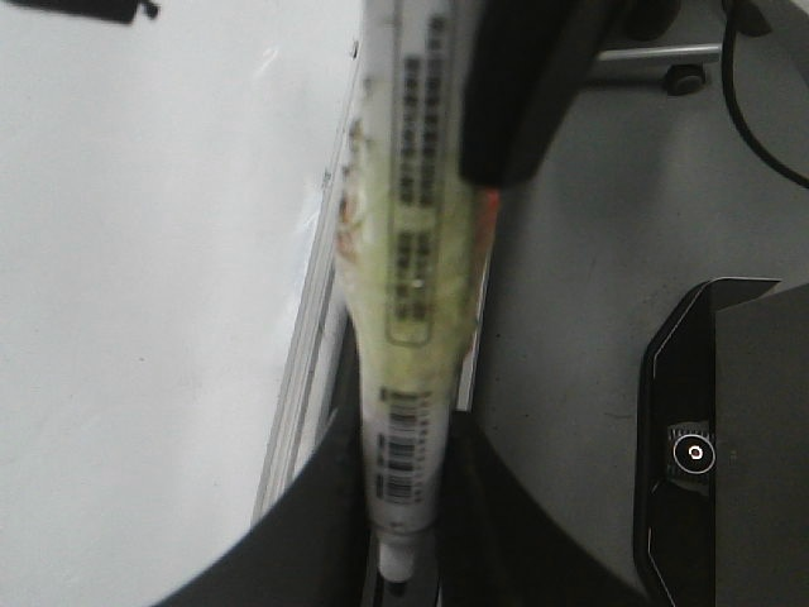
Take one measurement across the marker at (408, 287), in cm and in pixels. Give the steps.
True size: about 1.8 cm
Edges: (340, 280), (478, 296)
Size in pixels = sqrt((478 - 340)^2 + (296 - 280)^2) = 139 px
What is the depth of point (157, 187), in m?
0.240
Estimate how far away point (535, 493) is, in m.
0.987
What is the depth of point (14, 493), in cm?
20.1
